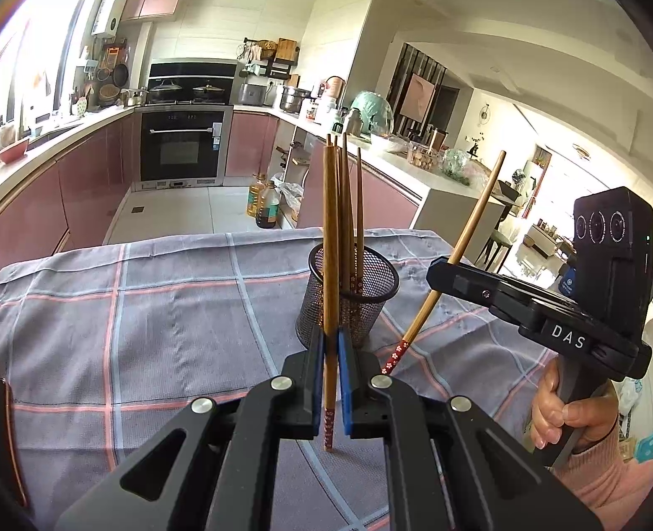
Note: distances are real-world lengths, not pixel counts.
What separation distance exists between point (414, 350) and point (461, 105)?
4.866 metres

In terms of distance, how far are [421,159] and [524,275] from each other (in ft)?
11.888

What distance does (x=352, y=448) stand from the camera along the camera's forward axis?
7.28 inches

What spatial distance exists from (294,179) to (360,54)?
1.066m

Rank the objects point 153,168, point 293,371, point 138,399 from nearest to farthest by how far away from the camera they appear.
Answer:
point 293,371
point 138,399
point 153,168

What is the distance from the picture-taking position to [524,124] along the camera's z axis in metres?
3.882

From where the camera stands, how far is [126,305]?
0.229 m

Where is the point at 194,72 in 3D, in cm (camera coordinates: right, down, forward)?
(-126.7, -183.5, 170.0)

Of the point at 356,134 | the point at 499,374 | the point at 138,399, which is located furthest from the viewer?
the point at 356,134

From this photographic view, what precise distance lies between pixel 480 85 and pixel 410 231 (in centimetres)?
472.4

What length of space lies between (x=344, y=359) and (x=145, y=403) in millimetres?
198

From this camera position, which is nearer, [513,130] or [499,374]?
[499,374]

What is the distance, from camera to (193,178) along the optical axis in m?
2.070

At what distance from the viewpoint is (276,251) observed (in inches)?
15.02

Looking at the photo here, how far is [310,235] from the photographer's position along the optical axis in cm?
42.8

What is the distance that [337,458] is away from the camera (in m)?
0.175

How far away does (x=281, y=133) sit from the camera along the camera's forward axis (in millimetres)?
1836

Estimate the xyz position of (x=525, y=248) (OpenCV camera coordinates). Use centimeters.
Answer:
(350.5, -30.0, 354.5)

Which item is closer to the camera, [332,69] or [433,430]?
[433,430]

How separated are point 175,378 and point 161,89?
8.171ft

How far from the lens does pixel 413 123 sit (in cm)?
331.7

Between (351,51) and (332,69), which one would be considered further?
(332,69)

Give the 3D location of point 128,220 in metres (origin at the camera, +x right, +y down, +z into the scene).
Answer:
(-1.488, -0.334, 1.497)
